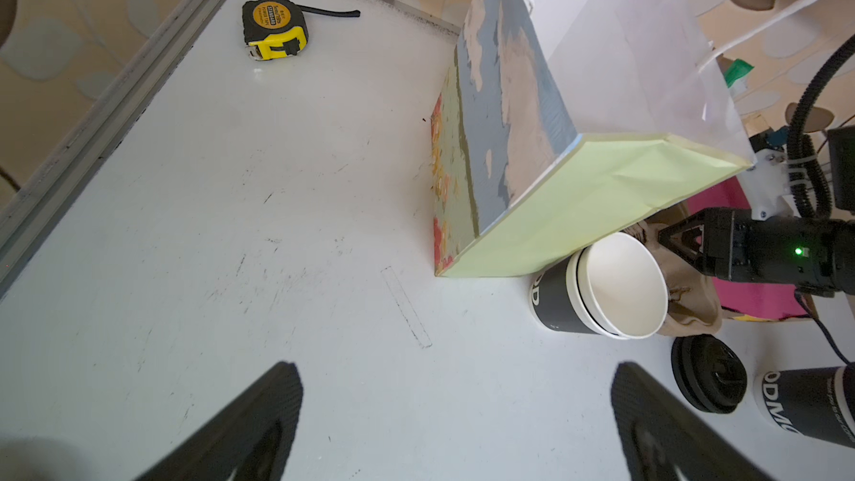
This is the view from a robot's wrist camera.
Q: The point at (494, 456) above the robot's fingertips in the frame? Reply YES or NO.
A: NO.
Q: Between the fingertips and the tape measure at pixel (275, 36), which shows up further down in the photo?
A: The fingertips.
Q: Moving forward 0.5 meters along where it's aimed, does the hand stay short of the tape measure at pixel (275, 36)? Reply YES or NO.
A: NO.
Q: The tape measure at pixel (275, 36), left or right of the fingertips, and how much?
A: Left by 21.6 centimeters.
